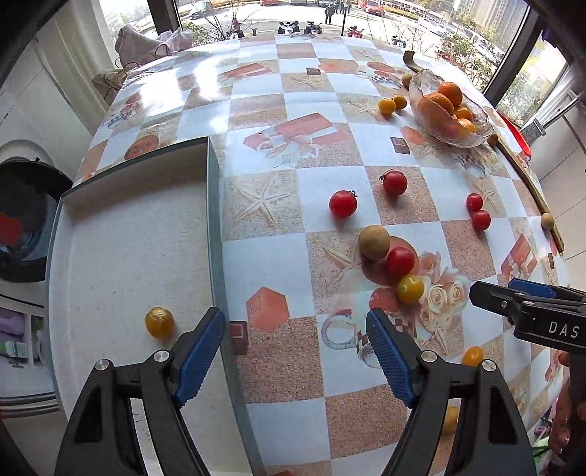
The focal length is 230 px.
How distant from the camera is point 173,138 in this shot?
0.694 ft

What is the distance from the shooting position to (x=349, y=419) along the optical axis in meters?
0.133

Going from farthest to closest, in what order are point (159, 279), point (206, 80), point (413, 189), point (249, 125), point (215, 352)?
1. point (206, 80)
2. point (249, 125)
3. point (413, 189)
4. point (159, 279)
5. point (215, 352)

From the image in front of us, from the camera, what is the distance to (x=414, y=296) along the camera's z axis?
14.7 centimetres

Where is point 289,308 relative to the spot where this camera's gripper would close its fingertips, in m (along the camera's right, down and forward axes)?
(-0.004, 0.007, 0.029)

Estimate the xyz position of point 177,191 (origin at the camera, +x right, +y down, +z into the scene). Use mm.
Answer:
(-110, -54, 185)

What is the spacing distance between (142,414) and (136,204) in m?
0.198

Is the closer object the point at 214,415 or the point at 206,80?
the point at 214,415

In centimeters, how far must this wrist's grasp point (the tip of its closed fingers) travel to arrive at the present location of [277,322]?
3.3

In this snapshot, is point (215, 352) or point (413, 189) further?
point (413, 189)

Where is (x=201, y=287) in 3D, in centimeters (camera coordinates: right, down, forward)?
(-7.1, 2.9, 15.9)

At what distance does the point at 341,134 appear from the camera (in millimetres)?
212

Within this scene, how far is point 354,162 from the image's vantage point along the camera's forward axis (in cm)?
20.0

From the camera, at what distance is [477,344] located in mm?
147

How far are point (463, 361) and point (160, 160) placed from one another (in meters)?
0.329

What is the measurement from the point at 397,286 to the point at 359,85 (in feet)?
0.886

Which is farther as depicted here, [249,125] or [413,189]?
[249,125]

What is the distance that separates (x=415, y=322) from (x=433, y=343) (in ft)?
0.088

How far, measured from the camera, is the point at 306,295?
0.163 meters

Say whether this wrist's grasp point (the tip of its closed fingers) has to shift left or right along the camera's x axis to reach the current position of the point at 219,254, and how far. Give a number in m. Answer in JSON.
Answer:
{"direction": "left", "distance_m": 0.055}

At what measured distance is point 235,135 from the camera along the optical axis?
0.687 ft

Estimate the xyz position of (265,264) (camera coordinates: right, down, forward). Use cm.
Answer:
(-2.3, 1.0, 16.9)

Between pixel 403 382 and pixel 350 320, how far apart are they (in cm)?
9.3

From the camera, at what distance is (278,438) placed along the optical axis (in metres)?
0.127

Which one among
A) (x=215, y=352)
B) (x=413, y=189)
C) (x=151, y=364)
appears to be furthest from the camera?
(x=413, y=189)

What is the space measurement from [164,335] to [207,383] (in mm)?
48

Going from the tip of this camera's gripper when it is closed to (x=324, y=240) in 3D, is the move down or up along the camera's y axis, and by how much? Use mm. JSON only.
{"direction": "up", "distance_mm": 43}
